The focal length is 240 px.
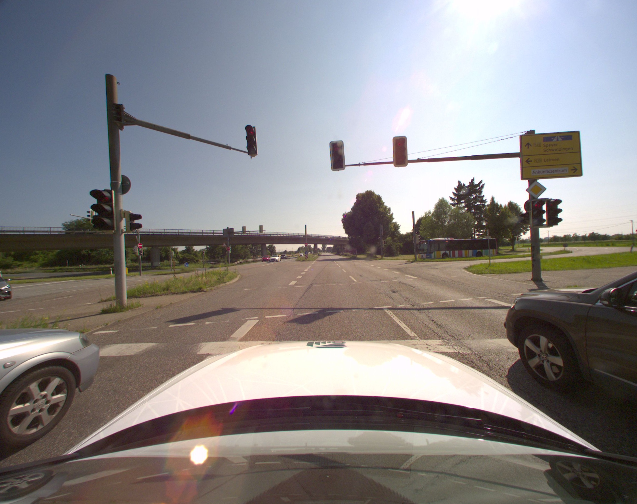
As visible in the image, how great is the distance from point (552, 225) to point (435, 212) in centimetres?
3737

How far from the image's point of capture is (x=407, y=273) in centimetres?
1594

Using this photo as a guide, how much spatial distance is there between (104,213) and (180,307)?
3.29m

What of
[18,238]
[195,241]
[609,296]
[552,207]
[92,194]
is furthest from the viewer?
[195,241]

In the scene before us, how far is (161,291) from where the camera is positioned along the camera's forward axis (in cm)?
1002

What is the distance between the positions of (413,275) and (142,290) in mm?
13426

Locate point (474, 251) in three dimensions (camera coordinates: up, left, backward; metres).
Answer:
(-0.18, -21.62, -34.05)

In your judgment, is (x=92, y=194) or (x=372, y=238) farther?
(x=372, y=238)

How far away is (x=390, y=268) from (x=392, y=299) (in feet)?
41.9

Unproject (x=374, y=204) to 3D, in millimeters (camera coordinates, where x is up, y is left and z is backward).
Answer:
(9835, -11151, -51067)

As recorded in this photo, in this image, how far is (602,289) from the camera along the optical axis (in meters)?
1.98

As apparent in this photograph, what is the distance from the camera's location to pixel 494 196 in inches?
2060

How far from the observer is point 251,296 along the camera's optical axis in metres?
8.59

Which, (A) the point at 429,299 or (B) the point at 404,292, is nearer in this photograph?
(A) the point at 429,299

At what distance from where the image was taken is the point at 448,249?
33184mm

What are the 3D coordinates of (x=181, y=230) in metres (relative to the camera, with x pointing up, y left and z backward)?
(4.17, 29.52, -49.65)

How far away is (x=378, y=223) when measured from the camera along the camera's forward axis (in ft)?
164

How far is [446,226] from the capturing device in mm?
46864

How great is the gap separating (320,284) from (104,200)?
812 cm

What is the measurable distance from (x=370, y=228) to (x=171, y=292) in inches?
1693

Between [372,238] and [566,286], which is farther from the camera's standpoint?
[372,238]

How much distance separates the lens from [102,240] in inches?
1691

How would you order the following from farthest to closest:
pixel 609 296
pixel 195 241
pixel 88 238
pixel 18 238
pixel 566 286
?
pixel 195 241
pixel 88 238
pixel 18 238
pixel 566 286
pixel 609 296
